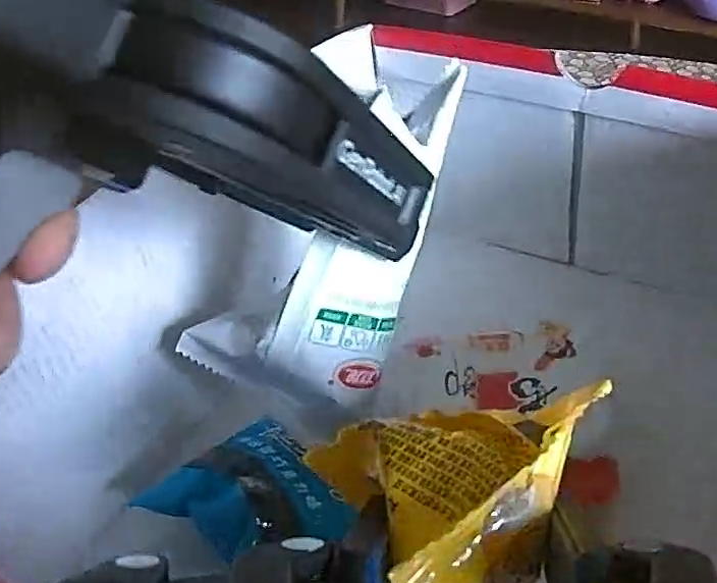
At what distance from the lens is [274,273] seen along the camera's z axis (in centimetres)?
31.8

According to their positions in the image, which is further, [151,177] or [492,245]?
[492,245]

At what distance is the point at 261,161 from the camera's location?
0.130 meters

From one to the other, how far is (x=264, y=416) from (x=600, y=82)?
191mm

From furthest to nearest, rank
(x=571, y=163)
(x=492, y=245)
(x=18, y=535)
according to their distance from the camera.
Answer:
(x=492, y=245) > (x=571, y=163) > (x=18, y=535)

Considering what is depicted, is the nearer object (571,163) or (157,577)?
(157,577)

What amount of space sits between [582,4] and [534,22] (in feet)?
0.702

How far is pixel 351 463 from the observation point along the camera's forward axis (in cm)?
14.4

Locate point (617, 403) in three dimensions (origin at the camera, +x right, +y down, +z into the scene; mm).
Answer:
(101, 44, 284)

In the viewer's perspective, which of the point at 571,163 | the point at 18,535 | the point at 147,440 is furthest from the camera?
the point at 571,163

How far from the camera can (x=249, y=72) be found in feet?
0.411

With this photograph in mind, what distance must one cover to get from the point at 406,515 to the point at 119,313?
16.6 cm

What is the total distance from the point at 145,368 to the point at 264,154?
0.165 meters

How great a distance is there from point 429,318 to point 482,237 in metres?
0.057

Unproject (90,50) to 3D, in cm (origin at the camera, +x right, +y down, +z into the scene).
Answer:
(-4.6, -4.0, 11.9)

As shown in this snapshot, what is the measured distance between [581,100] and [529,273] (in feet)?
0.301

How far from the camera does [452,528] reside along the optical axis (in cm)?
11.6

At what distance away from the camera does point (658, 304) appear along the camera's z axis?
0.324m

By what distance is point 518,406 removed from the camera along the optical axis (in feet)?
0.822

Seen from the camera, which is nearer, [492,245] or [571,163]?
[571,163]

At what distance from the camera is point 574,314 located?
12.91 inches

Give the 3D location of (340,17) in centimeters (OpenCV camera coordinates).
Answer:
(-6.4, -73.2, 196.1)

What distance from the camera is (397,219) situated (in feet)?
0.558
